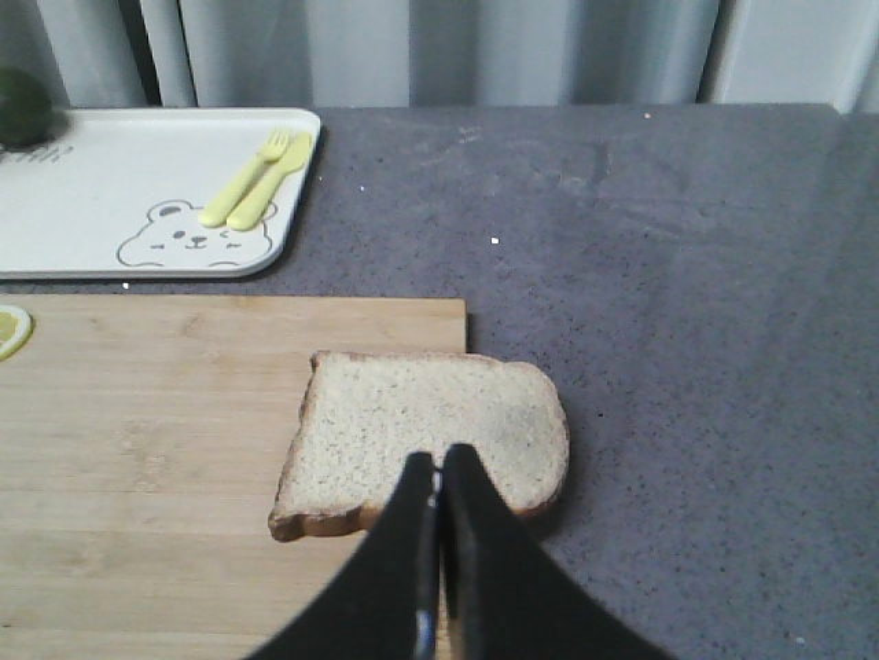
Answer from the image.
How far ahead along the tool axis is the wooden board at 151,406 from the TCP? A rough figure will do. Reply in plain English.
24 centimeters more.
The bread at 374,409: how far in front of the fingers, along the direction the hand points? A rough figure will do. Reply in plain English.
21 centimeters ahead.
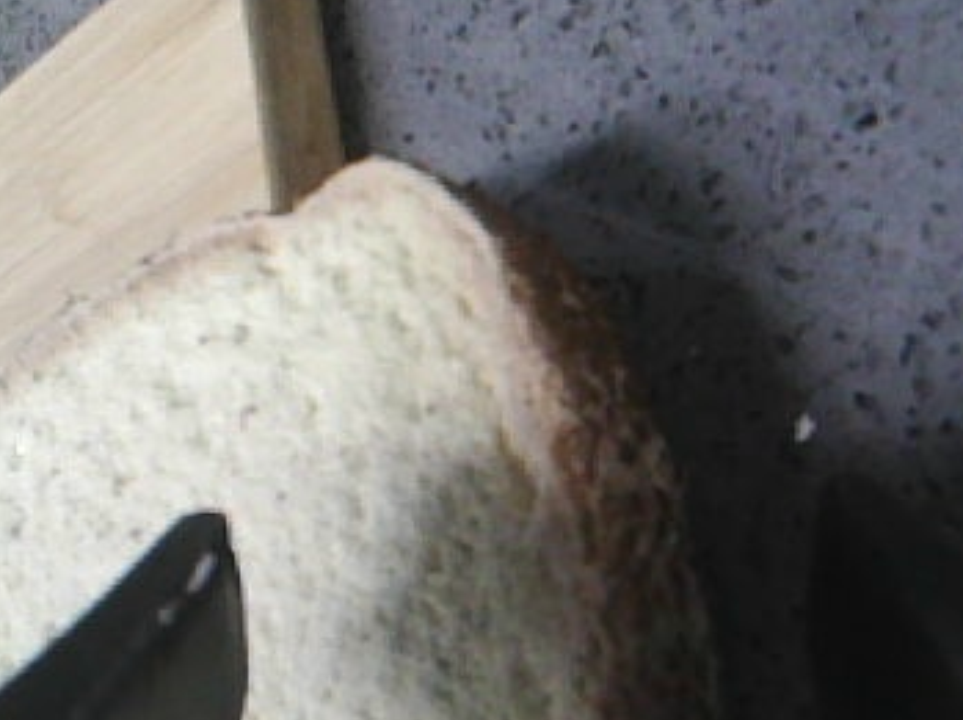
How far ahead along the tool axis is the wooden board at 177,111 from the TCP? A rough figure will do. Reply in plain English.
11 centimeters more.
The bread: how far in front of the fingers, along the direction the hand points? A rough figure will do. Reply in plain English.
3 centimeters ahead.
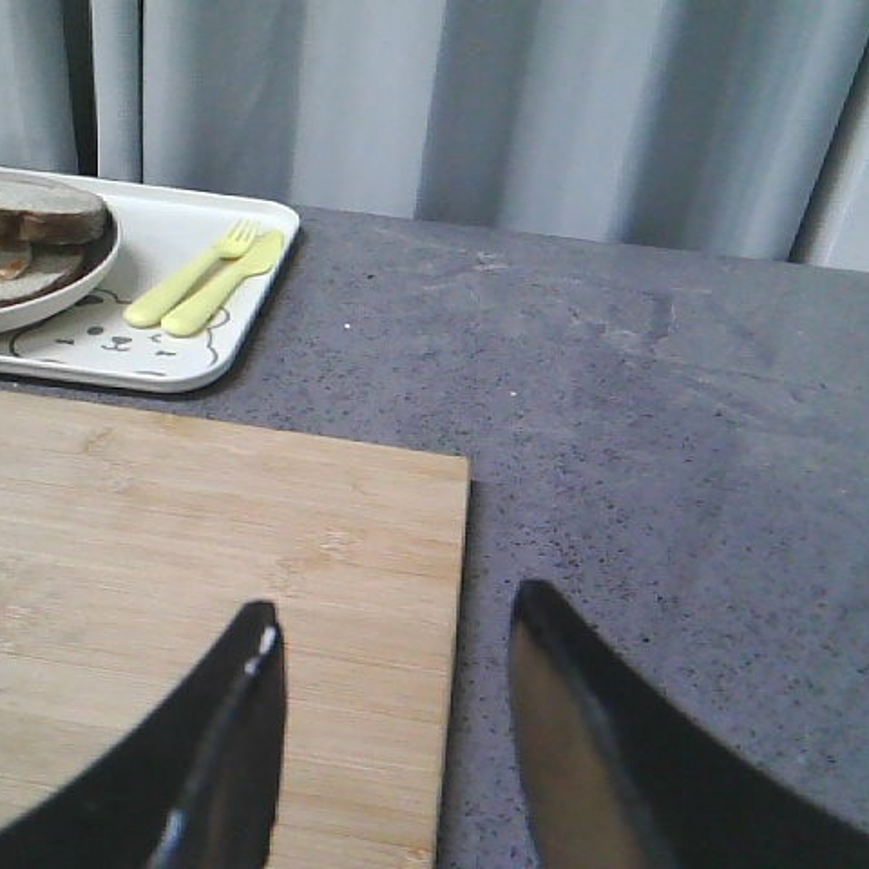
How far ahead along the tool axis is the yellow cutlery at 189,315 from the TCP? A rough figure will do. Reply in plain English.
42 centimeters more.
The wooden cutting board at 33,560: how far in front of the fingers, along the direction the hand points? A rough figure will do. Reply in plain English.
21 centimeters ahead.
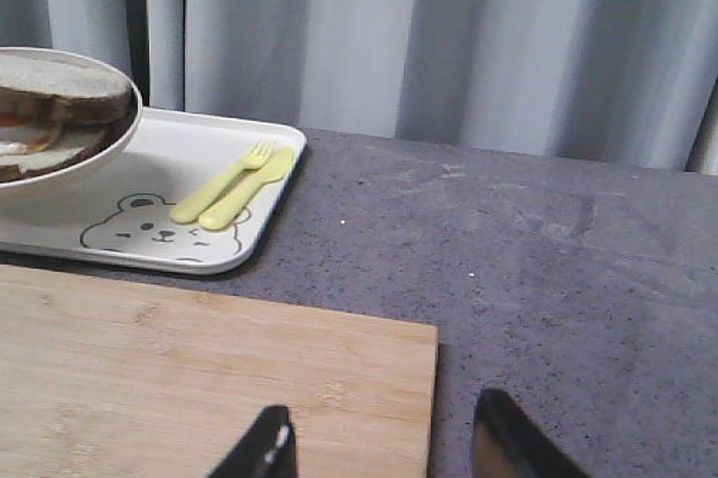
How far ahead along the tool axis is the yellow cutlery at 221,214 from the TCP? A rough figure will do. Reply in plain English.
42 centimeters more.
The wooden cutting board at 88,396: how far in front of the fingers, along the direction the hand points? A rough figure will do. Reply in plain English.
21 centimeters ahead.
